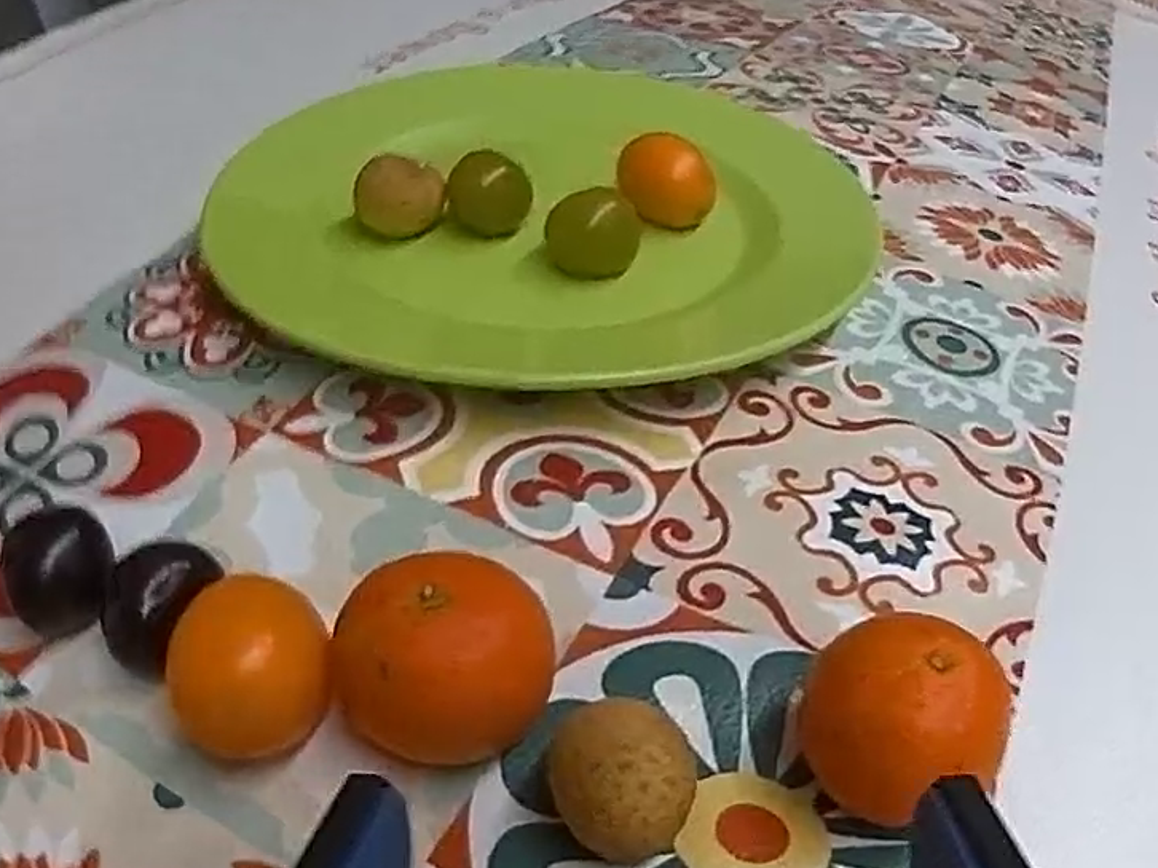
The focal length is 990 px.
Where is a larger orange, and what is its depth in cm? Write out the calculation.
Pixel: (906, 704)
Edge pixels: (806, 757), (1001, 669)
Apparent size = sqrt((1001 - 806)^2 + (757 - 669)^2) = 214 px
Real size ≈ 3.8 cm
Depth = focal length * real size / apparent size = 990 * 3.8 / 214 = 17.6 cm
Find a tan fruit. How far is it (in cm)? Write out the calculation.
Pixel: (624, 776)
Edge pixels: (587, 706), (660, 853)
Apparent size = sqrt((660 - 587)^2 + (853 - 706)^2) = 164 px
Real size ≈ 2.8 cm
Depth = focal length * real size / apparent size = 990 * 2.8 / 164 = 16.9 cm
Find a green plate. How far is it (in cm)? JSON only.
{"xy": [783, 257], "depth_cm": 29.6}
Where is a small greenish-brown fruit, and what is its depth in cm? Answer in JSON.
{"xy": [393, 192], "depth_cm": 28.2}
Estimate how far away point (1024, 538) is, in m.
0.239
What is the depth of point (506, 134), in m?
0.352
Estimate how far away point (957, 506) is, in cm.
24.5
